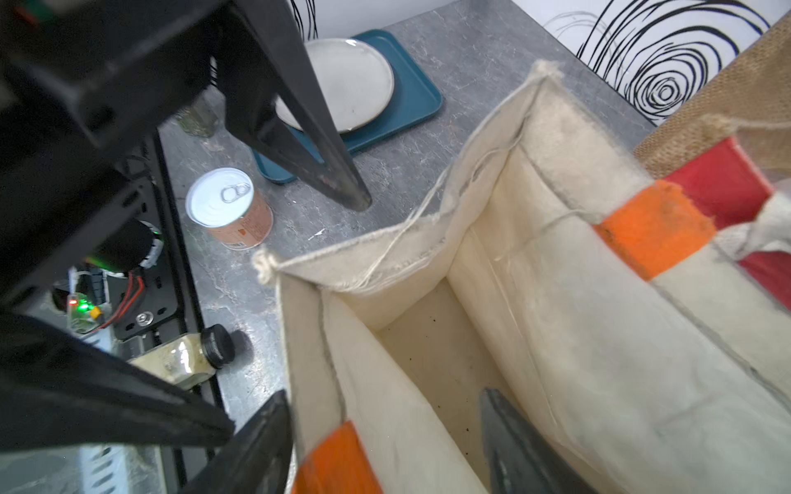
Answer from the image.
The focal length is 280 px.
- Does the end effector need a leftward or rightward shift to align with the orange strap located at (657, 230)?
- Right.
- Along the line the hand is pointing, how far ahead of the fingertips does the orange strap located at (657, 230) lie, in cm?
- About 4.6 centimeters.
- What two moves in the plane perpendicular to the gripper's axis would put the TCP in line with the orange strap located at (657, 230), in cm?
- 11.4 centimeters right / 4.1 centimeters up.
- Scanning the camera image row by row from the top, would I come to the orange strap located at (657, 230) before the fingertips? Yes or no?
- Yes.
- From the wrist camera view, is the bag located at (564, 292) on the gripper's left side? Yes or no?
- No.
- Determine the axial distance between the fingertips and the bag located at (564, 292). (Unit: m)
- About 0.065 meters.
